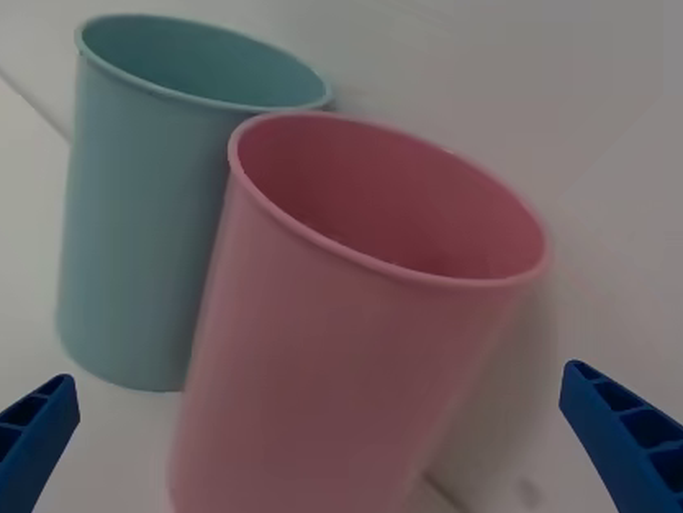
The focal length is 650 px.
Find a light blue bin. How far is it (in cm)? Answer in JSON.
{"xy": [144, 217], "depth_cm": 38.5}
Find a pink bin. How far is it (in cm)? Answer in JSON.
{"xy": [356, 364], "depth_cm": 27.9}
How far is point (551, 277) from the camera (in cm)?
37.2
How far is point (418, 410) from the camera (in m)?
0.300
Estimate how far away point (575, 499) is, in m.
0.381
